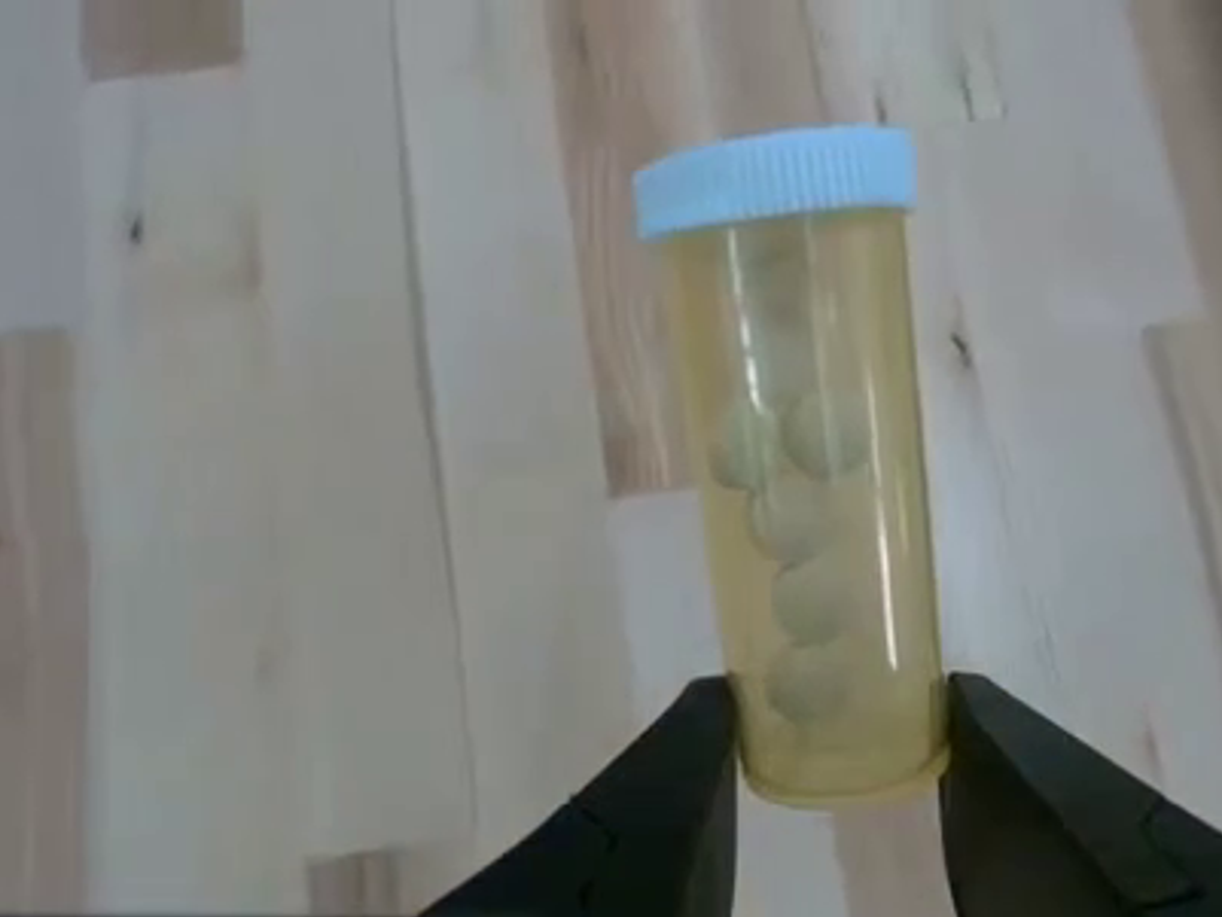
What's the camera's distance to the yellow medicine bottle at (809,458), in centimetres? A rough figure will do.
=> Around 10 cm.
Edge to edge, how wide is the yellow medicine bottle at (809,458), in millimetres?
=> Around 24 mm.
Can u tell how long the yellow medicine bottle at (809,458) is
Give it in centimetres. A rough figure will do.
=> Around 7 cm.
